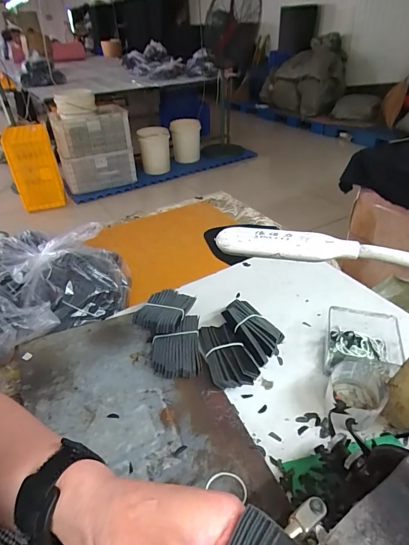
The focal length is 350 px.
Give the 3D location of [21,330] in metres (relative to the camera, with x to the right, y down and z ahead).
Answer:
(-0.290, 0.092, 0.551)

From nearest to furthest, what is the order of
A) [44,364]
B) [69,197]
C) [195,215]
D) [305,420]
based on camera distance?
[305,420], [44,364], [195,215], [69,197]

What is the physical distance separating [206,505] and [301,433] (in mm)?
283

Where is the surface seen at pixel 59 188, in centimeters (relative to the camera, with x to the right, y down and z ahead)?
(-108.0, -62.7, 259.1)

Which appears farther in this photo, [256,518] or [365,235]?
[365,235]

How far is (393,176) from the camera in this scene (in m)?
1.483

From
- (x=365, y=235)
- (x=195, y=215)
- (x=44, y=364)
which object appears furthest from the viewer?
(x=365, y=235)

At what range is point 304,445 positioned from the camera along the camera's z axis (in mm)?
422

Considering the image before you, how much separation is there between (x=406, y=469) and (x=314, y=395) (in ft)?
0.672

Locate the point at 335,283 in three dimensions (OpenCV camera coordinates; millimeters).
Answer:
(253, 20, 668)

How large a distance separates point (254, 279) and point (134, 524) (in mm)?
546

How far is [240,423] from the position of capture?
0.443 metres

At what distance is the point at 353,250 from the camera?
0.660ft

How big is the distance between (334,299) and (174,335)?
29.4cm

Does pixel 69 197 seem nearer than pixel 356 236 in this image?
No

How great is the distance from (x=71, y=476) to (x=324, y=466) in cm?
30.6

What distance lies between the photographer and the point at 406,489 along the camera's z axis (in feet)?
0.852

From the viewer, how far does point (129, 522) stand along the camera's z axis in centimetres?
17.4

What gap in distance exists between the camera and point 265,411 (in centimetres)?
45.9

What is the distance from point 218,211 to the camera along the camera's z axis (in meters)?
1.043

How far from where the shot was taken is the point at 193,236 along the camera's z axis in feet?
3.061

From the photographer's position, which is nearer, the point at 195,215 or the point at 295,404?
the point at 295,404

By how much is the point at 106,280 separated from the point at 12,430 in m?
0.397
